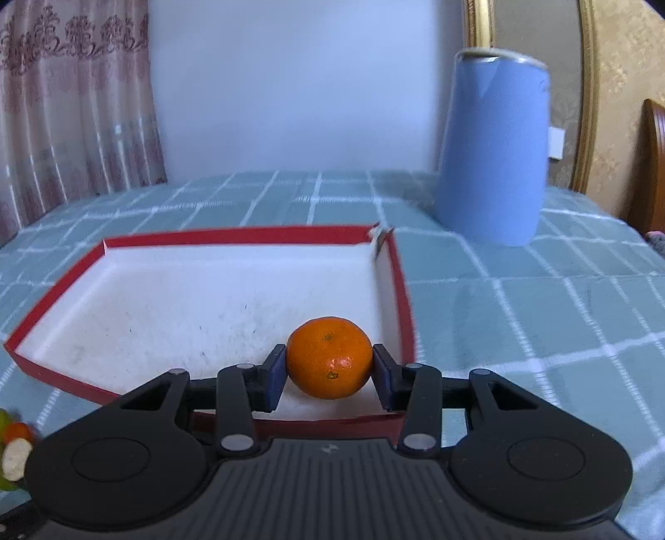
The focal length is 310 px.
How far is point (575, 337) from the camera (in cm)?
19.5
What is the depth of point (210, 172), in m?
1.16
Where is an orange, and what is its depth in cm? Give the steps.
Position in the image: (328, 353)
Edge pixels: (286, 357), (372, 357)
Apparent size = 372 - 286 = 86 px
Real size ≈ 3.6 cm
Depth = focal length * real size / apparent size = 310 * 3.6 / 86 = 13.0 cm
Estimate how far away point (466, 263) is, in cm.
29.7
